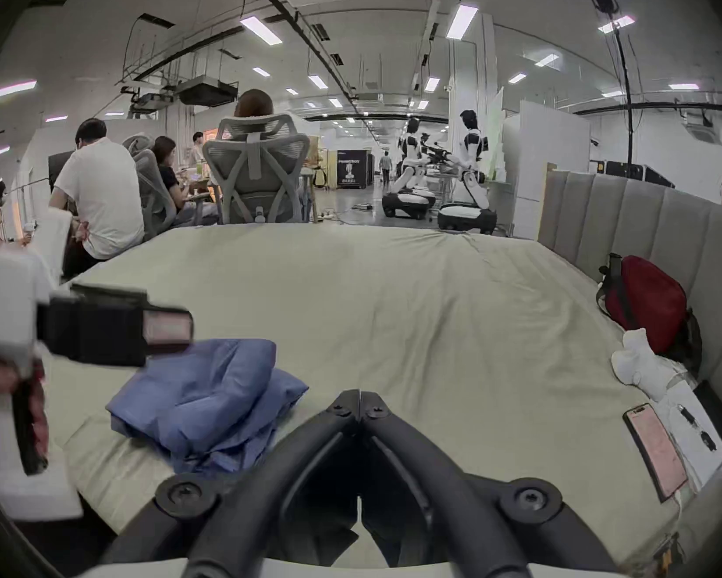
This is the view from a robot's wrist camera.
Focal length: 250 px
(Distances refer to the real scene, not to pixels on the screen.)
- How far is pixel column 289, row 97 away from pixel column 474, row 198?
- about 23.6 feet
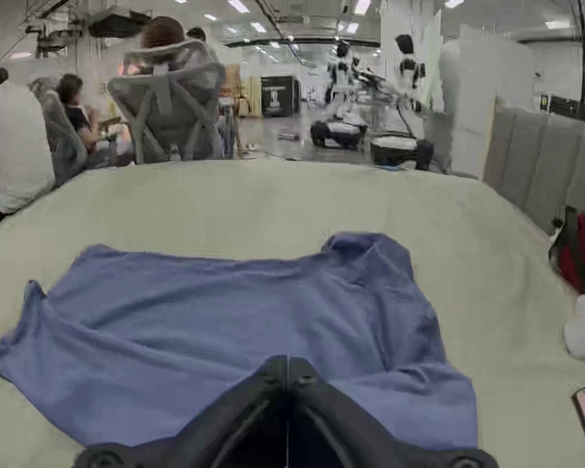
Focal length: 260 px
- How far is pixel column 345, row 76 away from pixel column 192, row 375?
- about 11.9 feet
